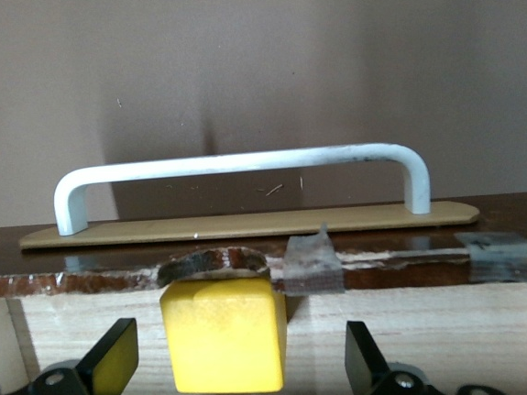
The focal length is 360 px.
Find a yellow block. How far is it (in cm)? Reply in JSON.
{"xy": [225, 324], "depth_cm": 14.9}
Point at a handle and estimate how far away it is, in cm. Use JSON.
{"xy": [69, 194], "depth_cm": 16.2}
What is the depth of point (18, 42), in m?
0.295
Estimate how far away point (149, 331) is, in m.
0.212
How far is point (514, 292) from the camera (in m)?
0.185
